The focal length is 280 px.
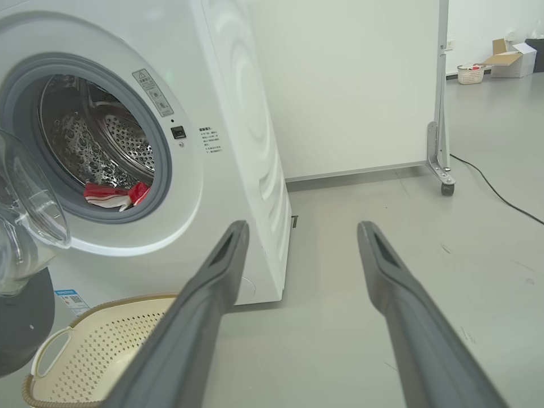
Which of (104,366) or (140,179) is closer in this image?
(104,366)

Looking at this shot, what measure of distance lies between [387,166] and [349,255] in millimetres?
460

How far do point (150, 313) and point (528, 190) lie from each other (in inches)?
44.48

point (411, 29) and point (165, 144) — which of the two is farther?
point (411, 29)

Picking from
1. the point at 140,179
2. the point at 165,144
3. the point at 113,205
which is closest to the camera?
the point at 165,144

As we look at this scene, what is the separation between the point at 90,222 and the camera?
598mm

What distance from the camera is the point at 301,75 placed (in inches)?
35.55

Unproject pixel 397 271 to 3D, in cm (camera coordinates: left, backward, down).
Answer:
(-3.8, -8.2, 2.0)

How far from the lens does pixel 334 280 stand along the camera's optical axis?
0.696m

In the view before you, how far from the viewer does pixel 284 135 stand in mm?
1023

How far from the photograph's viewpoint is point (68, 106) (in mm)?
631

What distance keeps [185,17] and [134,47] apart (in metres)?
0.087

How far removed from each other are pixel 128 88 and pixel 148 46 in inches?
3.27

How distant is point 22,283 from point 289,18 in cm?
88.2

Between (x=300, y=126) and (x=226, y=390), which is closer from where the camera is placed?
(x=226, y=390)

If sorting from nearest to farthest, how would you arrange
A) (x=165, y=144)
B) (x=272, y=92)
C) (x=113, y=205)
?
(x=165, y=144), (x=113, y=205), (x=272, y=92)

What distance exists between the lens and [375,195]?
1.005 metres

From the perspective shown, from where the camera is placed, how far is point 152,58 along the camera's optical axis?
1.326 ft

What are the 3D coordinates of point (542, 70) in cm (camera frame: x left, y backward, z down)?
(-221.5, -205.8, -110.1)

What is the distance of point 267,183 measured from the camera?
66.8cm

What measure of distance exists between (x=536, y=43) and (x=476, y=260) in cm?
249.2

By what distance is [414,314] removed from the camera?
0.219 ft

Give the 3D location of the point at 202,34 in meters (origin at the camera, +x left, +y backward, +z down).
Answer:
(0.096, -0.391, -0.236)
